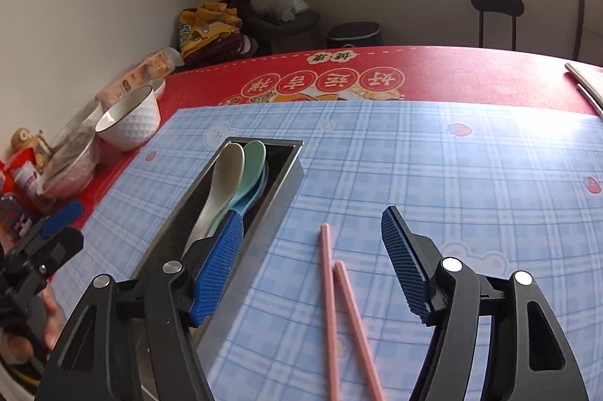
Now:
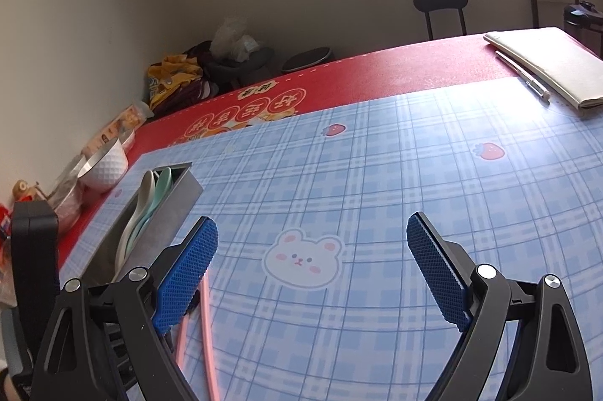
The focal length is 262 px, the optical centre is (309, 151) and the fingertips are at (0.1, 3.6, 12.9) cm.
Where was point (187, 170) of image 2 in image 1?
[297, 152]
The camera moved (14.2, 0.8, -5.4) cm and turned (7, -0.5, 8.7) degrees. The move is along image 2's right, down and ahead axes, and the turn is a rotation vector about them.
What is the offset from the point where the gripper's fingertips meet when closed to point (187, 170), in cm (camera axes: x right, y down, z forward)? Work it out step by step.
In image 1: (297, 152)
Lens distortion: too large to triangulate
Depth by eye ≈ 29.4 cm
Right of the camera ≈ -14.9 cm
Down from the camera ≈ 2.3 cm
From the fingertips = (right, down, depth) − fingertips = (-14.9, 2.3, 29.4) − (0.1, 3.6, 12.9) = (-15.0, -1.3, 16.5) cm
If I closed now, would that point be between the fingertips? no
